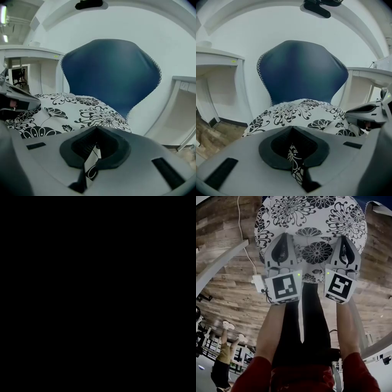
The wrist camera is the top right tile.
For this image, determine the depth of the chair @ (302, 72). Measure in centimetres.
26.6 cm
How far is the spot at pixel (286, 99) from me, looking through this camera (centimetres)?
29.9 cm
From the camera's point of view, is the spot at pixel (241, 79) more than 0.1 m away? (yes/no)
yes
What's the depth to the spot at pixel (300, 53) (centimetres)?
23.6 cm
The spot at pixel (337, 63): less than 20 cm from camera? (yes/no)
no
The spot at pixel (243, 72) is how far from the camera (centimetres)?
33.3 cm
